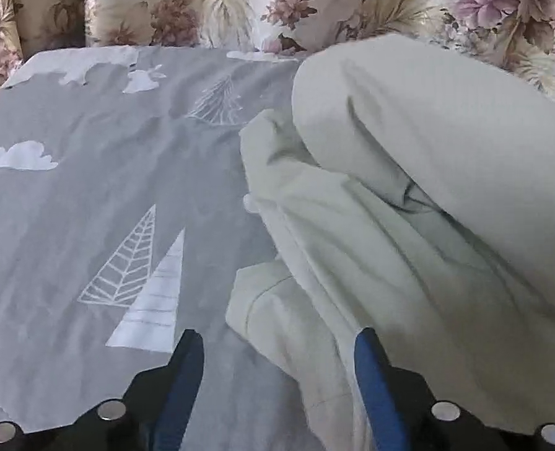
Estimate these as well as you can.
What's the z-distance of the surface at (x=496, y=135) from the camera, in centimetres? 12.7 centimetres
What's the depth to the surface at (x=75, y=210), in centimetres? 22.7 centimetres
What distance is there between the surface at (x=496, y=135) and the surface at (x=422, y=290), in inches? 2.8 inches
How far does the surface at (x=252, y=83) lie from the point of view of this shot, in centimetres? 35.8 centimetres
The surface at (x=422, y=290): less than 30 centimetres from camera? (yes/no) yes
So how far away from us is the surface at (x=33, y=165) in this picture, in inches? 9.8 inches
